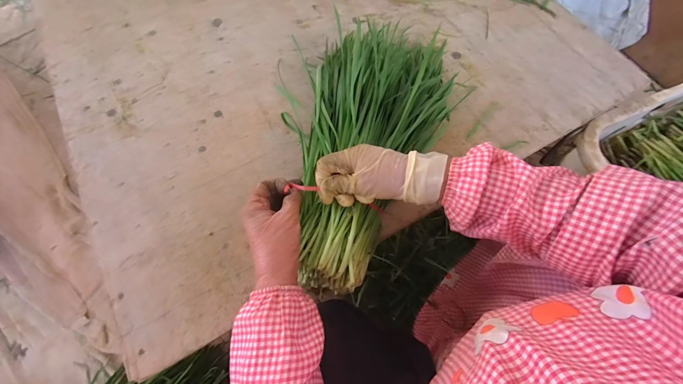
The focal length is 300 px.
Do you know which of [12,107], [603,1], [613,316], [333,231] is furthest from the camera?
[12,107]

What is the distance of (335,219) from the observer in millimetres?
346

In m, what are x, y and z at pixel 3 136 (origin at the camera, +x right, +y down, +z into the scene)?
(-1.074, -0.178, 0.945)

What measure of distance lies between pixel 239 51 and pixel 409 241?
57.5cm

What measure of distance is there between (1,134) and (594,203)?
1.480 metres

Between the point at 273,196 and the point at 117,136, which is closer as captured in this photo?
the point at 273,196

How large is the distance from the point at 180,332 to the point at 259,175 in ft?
0.766

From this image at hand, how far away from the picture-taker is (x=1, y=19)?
42.94 inches

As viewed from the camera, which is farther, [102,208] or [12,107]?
[12,107]

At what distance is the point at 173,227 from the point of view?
43.3cm

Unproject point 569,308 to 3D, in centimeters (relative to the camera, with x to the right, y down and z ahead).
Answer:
(18.6, 9.5, 24.2)

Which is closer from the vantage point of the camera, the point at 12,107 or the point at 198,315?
the point at 198,315

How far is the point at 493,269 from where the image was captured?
44.1 centimetres

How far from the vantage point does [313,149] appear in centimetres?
41.0

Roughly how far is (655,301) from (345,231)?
0.848 feet

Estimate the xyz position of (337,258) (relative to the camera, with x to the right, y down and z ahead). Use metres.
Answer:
(-0.004, 0.077, 0.345)

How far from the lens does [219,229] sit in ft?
1.414

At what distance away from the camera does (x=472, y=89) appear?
509 mm

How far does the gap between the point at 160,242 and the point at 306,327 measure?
0.267 m

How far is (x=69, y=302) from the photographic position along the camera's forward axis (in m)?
0.739

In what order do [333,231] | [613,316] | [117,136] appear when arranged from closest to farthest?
[613,316]
[333,231]
[117,136]

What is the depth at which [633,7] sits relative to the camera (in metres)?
0.904

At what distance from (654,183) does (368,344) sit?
0.602 meters
